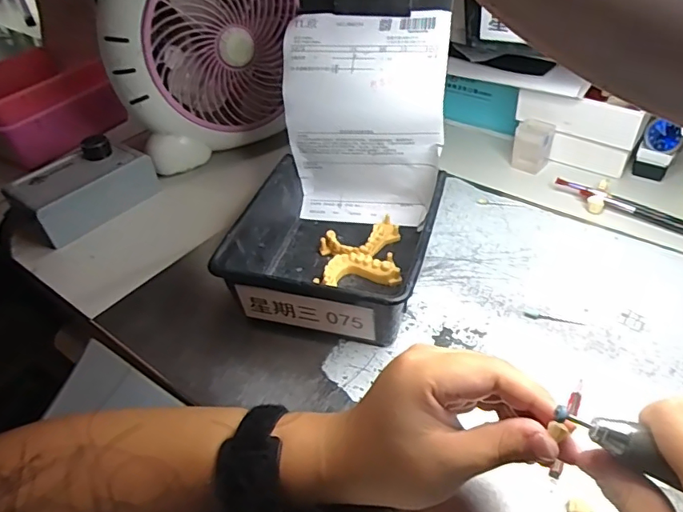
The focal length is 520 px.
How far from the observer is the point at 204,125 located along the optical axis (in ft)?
2.052

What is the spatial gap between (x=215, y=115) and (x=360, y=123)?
0.225 m

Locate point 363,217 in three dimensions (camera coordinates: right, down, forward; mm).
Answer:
(24, -41, 541)

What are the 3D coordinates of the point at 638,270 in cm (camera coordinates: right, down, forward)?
(27.0, 1.3, 45.8)

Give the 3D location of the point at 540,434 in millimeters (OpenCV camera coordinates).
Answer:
(96, 86, 244)

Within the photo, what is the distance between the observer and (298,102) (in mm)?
487

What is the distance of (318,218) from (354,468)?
1.049 ft

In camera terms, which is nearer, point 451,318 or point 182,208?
point 451,318

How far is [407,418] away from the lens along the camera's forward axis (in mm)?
260

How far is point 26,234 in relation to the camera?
533 mm

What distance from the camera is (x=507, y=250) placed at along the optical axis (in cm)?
49.4

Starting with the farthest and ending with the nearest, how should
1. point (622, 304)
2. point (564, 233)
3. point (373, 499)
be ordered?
1. point (564, 233)
2. point (622, 304)
3. point (373, 499)

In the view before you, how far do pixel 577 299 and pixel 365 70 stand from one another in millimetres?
274

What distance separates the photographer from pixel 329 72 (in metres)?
0.468

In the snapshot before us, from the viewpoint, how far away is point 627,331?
40.7 centimetres

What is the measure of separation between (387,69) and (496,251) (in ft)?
0.652

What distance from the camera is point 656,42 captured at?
159 mm

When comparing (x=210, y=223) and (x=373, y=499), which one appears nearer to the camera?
(x=373, y=499)

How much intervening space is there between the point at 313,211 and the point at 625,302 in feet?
1.020

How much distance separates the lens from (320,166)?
0.522m

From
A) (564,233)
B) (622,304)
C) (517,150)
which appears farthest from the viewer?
(517,150)

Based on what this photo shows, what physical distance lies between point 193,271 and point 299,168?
149mm

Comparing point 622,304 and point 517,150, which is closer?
point 622,304
